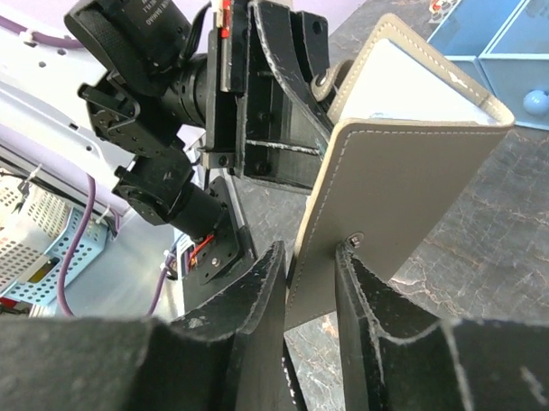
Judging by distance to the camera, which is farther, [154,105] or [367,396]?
[154,105]

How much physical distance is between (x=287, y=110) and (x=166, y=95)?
0.403ft

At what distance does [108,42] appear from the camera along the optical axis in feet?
0.844

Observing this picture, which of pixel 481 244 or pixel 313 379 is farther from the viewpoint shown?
pixel 313 379

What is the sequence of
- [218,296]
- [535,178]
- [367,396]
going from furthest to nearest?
[535,178] > [218,296] > [367,396]

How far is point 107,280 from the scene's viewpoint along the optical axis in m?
0.719

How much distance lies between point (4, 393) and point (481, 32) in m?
0.433

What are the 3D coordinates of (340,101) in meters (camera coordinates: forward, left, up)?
(0.194, -0.034, 0.053)

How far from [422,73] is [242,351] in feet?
0.442

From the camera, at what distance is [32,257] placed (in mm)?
766

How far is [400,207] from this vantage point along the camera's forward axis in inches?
5.48

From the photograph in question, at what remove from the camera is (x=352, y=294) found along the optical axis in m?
0.094

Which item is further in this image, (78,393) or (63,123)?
(63,123)

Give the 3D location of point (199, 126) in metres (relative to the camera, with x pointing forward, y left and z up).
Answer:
(0.295, 0.055, 0.058)

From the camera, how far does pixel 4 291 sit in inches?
31.48

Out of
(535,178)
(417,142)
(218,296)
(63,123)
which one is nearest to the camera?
(218,296)

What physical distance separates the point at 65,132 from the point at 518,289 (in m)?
0.445

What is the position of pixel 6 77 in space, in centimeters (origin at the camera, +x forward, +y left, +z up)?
(34.6, 22.1, 10.6)

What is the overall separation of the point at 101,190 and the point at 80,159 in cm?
39.5

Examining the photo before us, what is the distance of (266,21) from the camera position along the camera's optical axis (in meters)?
0.206

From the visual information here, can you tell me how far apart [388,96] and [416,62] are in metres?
0.019

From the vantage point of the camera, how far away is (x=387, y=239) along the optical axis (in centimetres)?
15.2

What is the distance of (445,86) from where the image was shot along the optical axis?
0.149 m
